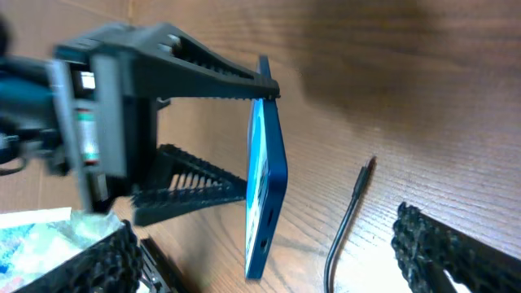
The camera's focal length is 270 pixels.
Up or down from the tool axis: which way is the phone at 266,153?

up

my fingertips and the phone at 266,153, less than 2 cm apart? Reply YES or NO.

NO

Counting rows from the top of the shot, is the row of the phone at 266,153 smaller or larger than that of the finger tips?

smaller

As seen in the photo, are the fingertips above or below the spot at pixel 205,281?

above

